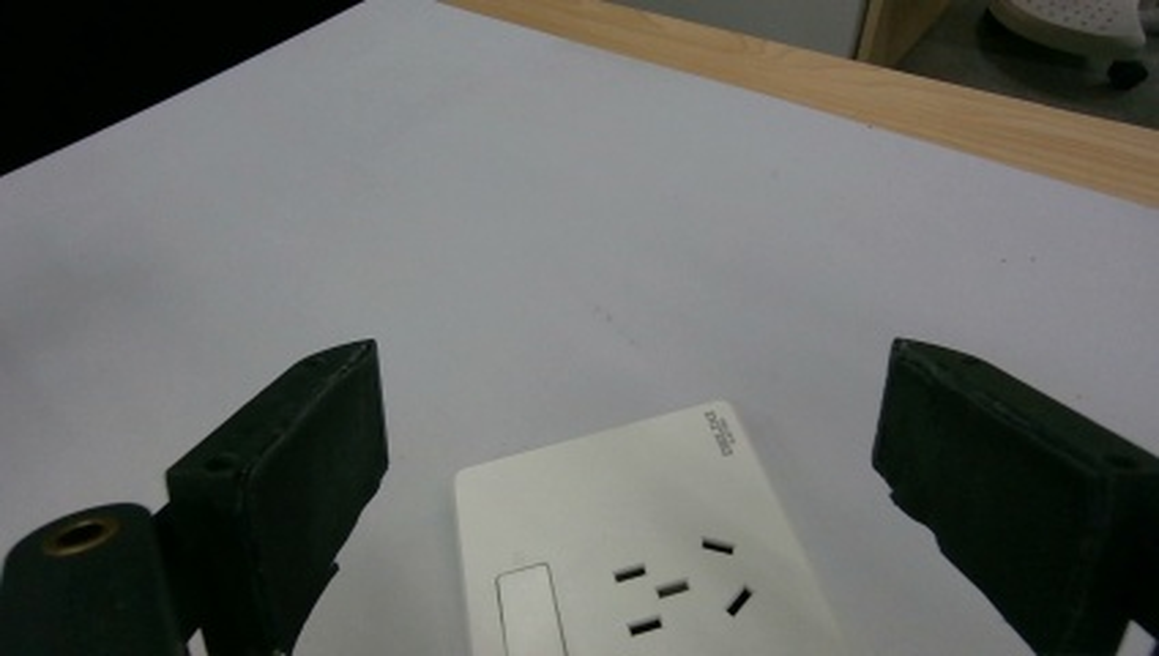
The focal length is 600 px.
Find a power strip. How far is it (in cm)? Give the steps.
Location: (632, 556)
Endpoints: (461, 537), (789, 527)
Size in the image = √((789 − 461)² + (537 − 527)²) = 328 px
Physical size ≈ 8.6 cm
Distance from the camera = focal length × physical size / size in the image = 600 × 8.6 / 328 = 15.7 cm
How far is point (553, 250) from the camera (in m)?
0.264
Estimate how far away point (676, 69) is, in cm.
38.8
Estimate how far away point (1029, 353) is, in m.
0.202
